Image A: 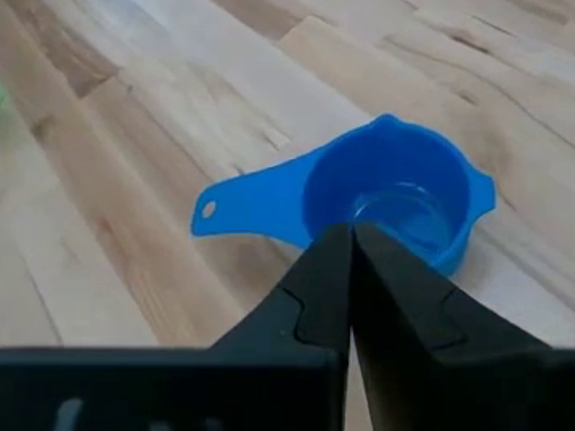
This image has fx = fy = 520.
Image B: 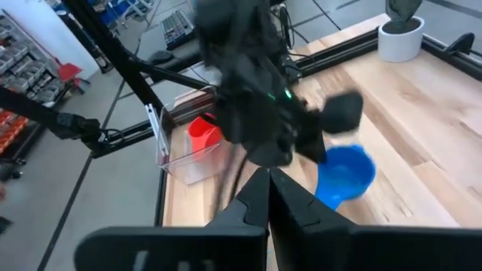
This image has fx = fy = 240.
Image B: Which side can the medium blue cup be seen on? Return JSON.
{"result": "right"}

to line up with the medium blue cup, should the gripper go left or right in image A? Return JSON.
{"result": "right"}

